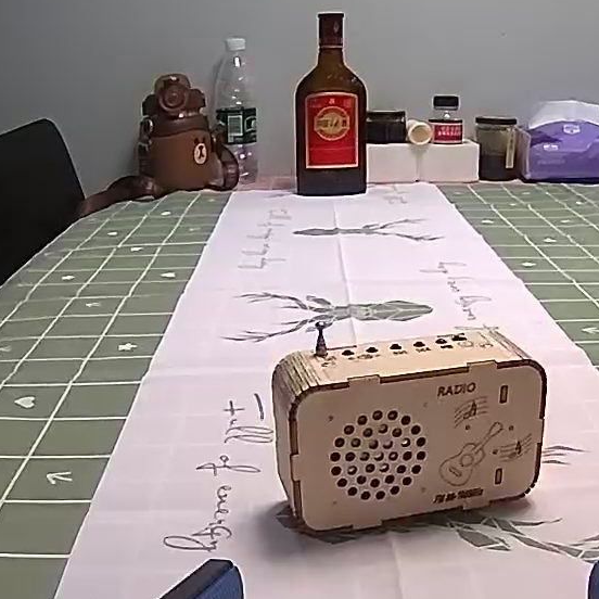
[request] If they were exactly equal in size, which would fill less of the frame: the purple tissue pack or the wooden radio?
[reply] the purple tissue pack
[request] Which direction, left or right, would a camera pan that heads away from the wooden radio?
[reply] left
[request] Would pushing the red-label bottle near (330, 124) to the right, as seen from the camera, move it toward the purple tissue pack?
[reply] yes
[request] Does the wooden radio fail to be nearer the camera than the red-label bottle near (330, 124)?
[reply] no
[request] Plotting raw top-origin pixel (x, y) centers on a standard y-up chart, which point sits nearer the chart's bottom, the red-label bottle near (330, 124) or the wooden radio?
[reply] the red-label bottle
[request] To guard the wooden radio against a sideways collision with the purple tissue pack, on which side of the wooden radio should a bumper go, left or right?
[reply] right
